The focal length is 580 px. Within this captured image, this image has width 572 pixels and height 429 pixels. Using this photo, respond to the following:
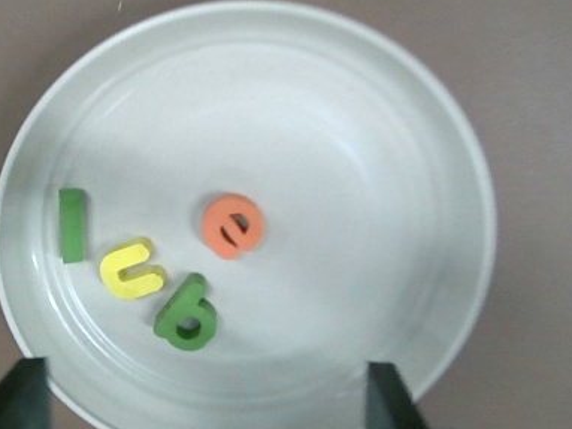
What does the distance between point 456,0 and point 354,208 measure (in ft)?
0.31

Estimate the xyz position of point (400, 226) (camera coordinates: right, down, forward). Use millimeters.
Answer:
(49, 5, 252)

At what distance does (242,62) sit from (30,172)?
9.2 centimetres

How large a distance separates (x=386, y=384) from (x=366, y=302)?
0.13 meters

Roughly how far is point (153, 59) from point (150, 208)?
0.06 metres

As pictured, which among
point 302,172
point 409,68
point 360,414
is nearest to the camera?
point 409,68

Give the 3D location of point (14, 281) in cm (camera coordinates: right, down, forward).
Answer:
(-11.0, 2.7, 22.9)

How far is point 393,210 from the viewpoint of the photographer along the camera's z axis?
250 millimetres

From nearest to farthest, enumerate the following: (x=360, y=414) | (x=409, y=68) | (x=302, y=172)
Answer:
(x=409, y=68) → (x=302, y=172) → (x=360, y=414)

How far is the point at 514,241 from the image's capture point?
270 millimetres

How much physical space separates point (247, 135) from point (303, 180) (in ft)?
0.10

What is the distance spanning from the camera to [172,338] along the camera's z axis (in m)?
0.26

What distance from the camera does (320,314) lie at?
10.45 inches

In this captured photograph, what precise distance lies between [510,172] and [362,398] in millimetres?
120

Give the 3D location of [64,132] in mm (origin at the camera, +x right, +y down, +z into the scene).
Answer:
(-85, -32, 217)

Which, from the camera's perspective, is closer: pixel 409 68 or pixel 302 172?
pixel 409 68

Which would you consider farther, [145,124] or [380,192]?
[380,192]

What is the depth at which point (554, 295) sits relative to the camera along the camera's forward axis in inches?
11.06

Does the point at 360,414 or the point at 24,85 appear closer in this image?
the point at 24,85

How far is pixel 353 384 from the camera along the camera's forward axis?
0.27m

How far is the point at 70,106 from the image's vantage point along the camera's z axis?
21.0 cm

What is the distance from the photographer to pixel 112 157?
23.0 cm

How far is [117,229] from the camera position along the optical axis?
24.2 centimetres
